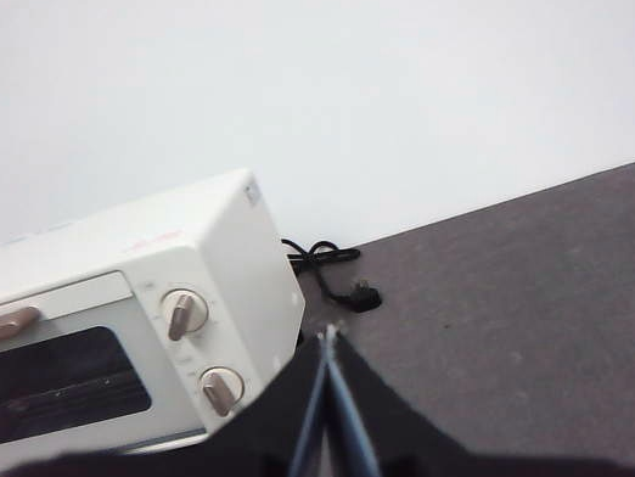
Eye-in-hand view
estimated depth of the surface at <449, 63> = 734 millimetres
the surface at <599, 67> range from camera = 726 millimetres
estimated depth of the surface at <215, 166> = 805 millimetres
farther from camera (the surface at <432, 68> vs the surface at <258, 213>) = The surface at <432, 68>
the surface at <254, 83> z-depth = 757 millimetres
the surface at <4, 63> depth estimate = 763 millimetres
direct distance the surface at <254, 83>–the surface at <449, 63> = 265 millimetres
